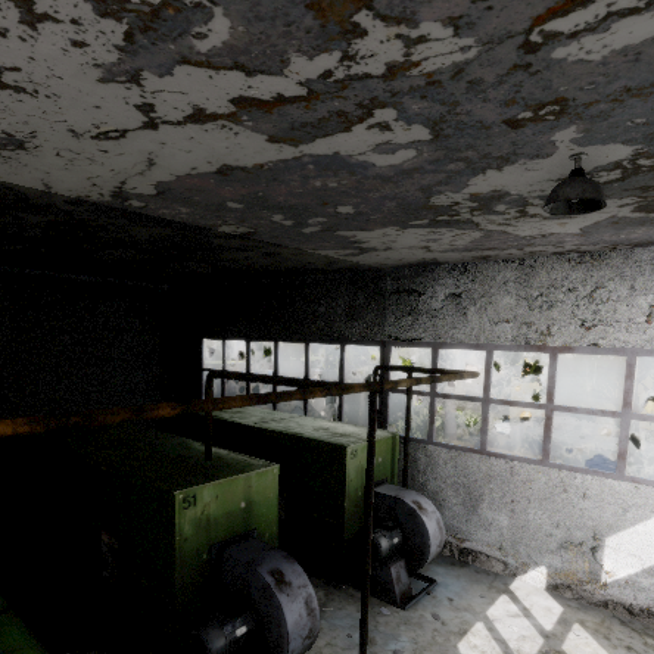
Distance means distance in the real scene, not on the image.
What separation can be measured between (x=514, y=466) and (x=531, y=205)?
19.7 feet

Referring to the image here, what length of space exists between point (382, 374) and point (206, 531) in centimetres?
680

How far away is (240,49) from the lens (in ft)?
10.2

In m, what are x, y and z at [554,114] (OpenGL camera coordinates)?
(1.73, 1.59, -3.92)

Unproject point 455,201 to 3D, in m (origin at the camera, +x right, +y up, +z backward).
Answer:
(1.60, 1.53, -6.25)

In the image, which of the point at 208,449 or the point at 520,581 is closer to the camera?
the point at 208,449

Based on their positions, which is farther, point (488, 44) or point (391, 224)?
point (391, 224)

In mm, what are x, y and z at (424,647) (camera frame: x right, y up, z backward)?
(1652, -5418, -7406)

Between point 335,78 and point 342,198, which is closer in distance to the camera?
point 335,78

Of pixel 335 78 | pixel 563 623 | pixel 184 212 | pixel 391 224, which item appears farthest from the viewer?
pixel 563 623

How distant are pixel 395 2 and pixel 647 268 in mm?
8229

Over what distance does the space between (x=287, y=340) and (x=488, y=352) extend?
20.1 feet

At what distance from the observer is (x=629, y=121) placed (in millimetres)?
4036

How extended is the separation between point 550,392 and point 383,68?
8.29 metres

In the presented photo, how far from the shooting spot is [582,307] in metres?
9.50

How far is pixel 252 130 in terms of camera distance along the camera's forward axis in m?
4.25

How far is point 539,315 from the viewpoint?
9.97 metres

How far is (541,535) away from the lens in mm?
9627

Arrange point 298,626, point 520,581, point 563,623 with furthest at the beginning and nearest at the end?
point 520,581 → point 563,623 → point 298,626

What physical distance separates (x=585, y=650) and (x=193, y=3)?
33.0 ft

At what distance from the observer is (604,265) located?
30.6 ft

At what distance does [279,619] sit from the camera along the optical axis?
5834 mm

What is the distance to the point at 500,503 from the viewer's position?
33.4 ft
